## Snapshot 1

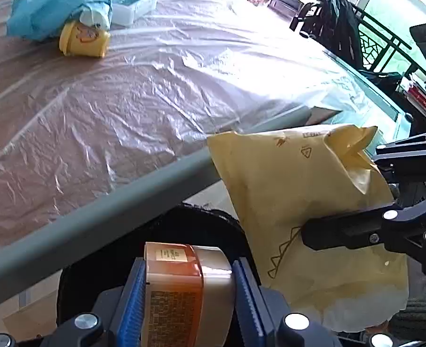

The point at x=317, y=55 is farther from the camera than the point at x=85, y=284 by 15.7 cm.
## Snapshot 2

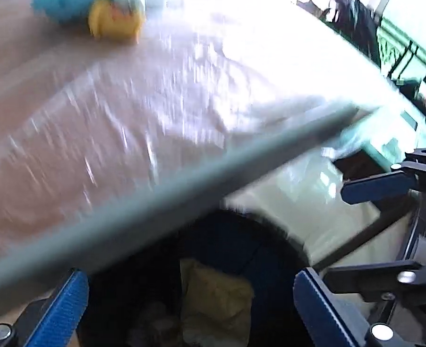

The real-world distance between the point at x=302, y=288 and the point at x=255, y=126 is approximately 11.6 cm.
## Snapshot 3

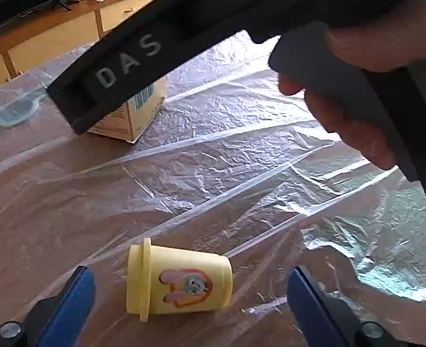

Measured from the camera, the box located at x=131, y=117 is 17.8 cm away.
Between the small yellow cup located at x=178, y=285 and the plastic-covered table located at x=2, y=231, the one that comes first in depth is the small yellow cup.
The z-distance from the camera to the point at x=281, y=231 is 15.5 cm.
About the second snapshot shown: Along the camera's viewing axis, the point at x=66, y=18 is 19.9 cm out.
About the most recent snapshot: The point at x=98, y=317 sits 11.6 cm from the camera.
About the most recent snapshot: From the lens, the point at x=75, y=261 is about 13.3 cm away.
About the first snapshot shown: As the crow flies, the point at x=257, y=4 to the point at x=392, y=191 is 300.3 cm.
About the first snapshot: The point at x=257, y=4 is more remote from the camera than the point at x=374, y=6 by 86.0 cm.
